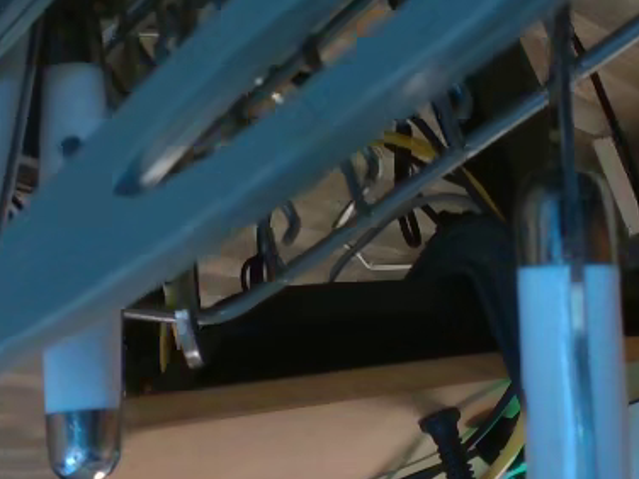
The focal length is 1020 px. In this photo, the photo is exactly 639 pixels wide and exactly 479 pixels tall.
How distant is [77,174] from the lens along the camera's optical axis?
112 mm

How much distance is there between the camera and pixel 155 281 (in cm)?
10.4

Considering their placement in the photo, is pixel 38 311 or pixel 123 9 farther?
pixel 123 9

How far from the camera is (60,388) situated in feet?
0.645

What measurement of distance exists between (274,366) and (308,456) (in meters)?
0.062

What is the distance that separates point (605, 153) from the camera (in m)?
2.207

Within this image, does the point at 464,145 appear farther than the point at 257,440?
No

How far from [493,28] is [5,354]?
6.7cm

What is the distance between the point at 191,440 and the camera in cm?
37.9

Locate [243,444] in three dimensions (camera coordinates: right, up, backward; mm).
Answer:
(-30, -80, -403)

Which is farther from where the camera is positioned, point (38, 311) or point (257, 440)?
point (257, 440)

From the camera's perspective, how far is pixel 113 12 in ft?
0.732

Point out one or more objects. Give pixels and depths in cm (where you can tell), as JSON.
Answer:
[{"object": "broad grey plastic bar", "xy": [294, 48], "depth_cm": 10.0}, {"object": "fork", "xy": [558, 439]}]

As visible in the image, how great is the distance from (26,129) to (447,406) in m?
0.282

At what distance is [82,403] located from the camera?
19.6cm

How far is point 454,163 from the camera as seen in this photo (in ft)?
0.775

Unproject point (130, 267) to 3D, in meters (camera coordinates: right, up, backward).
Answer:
(-0.019, -0.003, -0.101)

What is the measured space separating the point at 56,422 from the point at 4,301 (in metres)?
0.085
